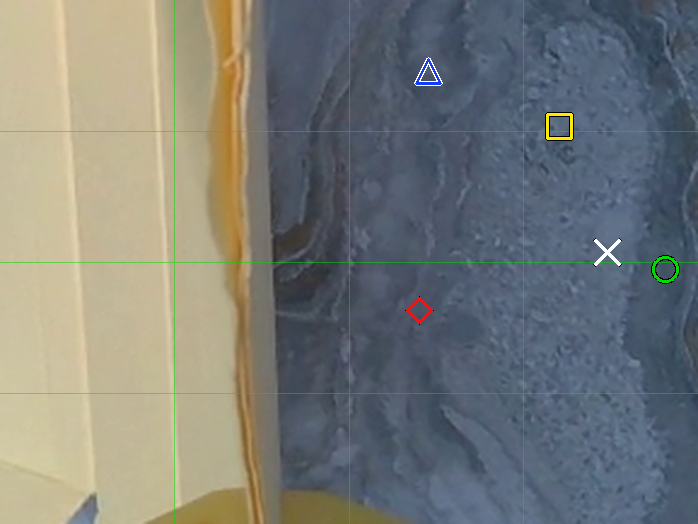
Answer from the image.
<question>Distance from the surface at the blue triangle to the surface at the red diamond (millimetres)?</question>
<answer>74</answer>
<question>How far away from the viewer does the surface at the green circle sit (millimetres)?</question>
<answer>290</answer>
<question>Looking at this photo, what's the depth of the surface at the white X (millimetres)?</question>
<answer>291</answer>
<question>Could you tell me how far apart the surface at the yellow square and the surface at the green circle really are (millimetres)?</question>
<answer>53</answer>
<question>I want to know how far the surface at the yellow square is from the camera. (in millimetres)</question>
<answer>293</answer>
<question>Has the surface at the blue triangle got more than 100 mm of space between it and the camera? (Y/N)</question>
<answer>Y</answer>
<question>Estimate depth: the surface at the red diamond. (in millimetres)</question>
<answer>292</answer>
